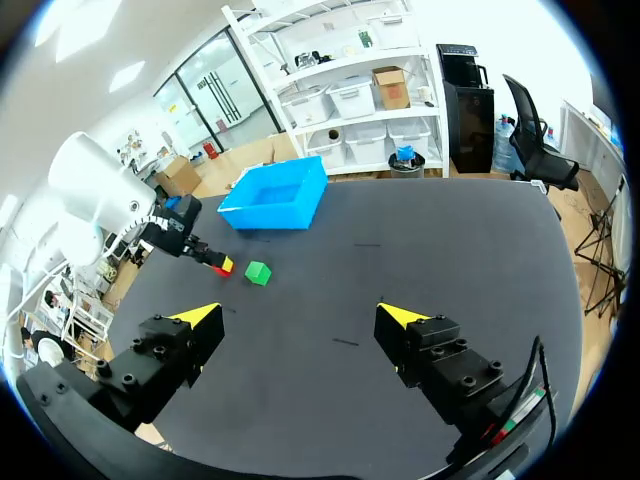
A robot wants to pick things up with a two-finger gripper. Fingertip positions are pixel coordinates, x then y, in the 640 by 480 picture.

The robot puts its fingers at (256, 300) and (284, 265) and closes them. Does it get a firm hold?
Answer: No

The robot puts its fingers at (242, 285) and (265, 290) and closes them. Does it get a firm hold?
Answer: No

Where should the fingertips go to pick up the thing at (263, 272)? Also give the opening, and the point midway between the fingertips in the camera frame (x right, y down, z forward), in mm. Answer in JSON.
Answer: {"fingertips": [[251, 289], [269, 262]], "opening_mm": 60, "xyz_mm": [-87, 76, 372]}

